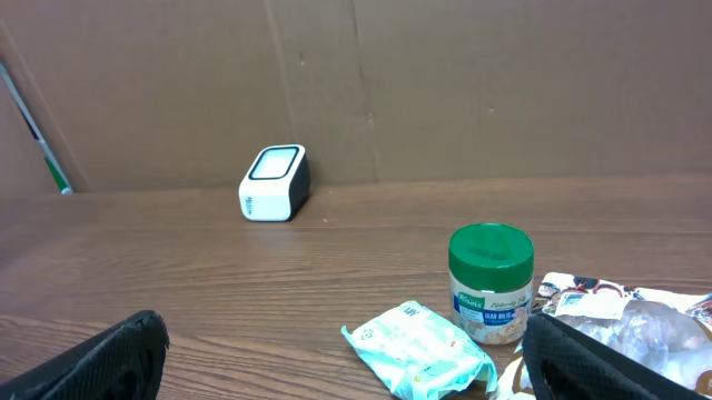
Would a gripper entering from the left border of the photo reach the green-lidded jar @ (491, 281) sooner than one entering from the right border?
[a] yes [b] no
[b] no

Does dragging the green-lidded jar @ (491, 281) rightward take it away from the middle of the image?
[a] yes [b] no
[a] yes

